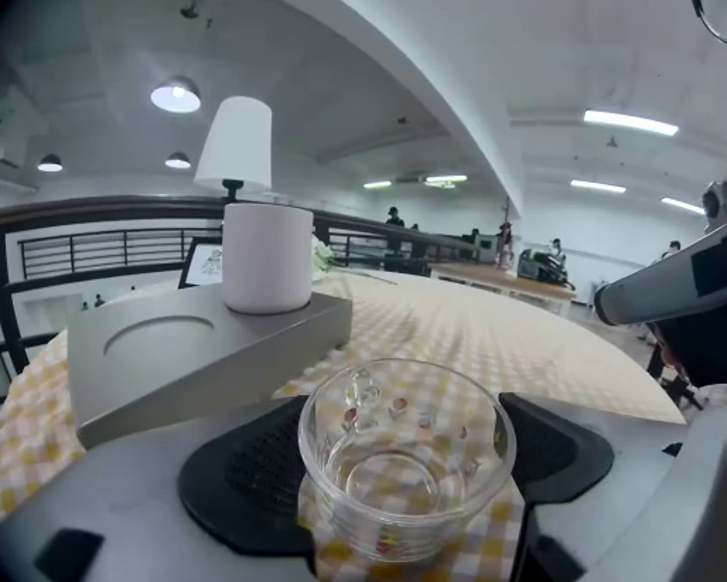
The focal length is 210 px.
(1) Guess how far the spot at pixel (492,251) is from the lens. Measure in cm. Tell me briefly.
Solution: The spot at pixel (492,251) has a depth from the camera of 289.5 cm.
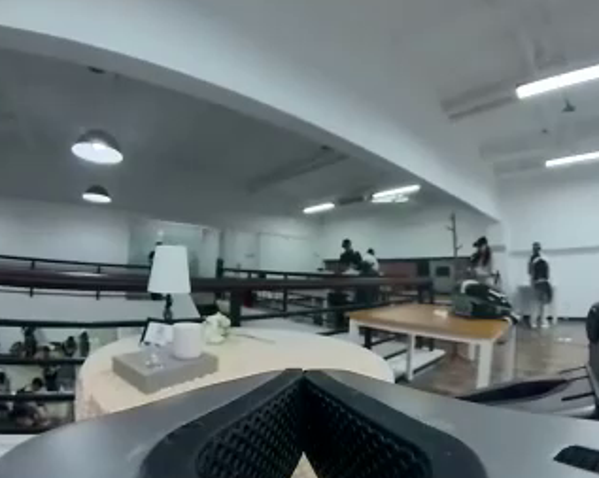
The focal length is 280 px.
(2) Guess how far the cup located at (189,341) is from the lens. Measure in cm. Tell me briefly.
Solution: The cup located at (189,341) has a depth from the camera of 72.3 cm.
